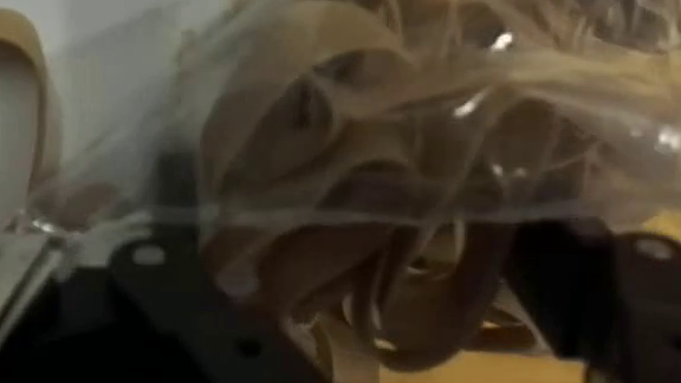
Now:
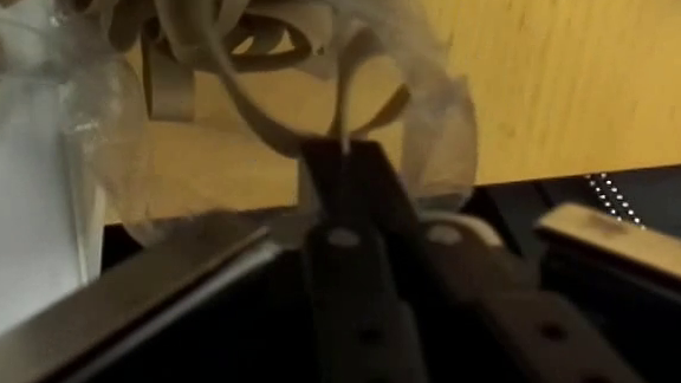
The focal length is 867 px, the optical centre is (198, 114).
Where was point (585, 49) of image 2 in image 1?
out of view
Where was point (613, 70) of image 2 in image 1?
out of view
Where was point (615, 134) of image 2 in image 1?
out of view
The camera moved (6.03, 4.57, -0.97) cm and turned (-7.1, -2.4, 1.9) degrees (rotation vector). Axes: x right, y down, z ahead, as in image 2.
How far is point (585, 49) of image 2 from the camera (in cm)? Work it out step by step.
Match in image 1: out of view, so can't triangulate
Depth ~ 41.4 cm
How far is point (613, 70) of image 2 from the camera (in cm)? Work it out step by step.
Match in image 1: out of view, so can't triangulate
Depth ~ 42.2 cm
